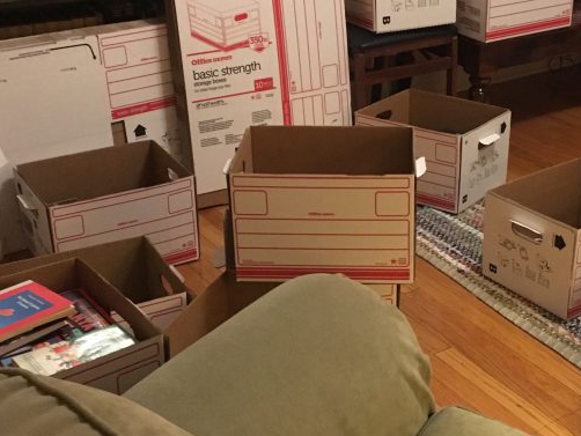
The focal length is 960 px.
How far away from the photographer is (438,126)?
3371 mm

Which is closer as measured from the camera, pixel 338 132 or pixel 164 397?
pixel 164 397

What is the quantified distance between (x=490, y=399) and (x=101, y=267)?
99cm

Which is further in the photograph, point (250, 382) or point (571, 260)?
point (571, 260)

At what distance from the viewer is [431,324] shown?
2.62 m

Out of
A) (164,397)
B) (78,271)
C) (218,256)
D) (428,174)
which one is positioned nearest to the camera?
(164,397)

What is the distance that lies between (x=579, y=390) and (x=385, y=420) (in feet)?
3.50

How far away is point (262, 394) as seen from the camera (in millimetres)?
1327

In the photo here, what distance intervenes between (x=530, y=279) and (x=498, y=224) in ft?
0.59

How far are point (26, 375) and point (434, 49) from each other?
3.00 meters

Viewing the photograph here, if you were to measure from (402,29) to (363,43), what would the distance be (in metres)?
0.18

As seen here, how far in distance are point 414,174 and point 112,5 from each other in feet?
5.00

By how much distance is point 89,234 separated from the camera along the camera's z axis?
2.67 meters

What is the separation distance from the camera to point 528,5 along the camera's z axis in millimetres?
3520

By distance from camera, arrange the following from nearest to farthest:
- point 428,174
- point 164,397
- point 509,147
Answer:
point 164,397, point 428,174, point 509,147

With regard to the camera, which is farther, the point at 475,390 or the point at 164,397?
the point at 475,390

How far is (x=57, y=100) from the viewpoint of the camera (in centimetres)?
296

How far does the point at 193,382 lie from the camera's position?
4.40 feet

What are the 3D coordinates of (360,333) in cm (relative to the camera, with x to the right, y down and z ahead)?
(11, 18, 146)

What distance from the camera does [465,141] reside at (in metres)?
3.01

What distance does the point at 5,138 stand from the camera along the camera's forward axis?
292 cm

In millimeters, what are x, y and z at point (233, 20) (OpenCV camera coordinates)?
(-182, -637, 3102)

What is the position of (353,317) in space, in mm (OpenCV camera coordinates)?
(99, 154, 1484)
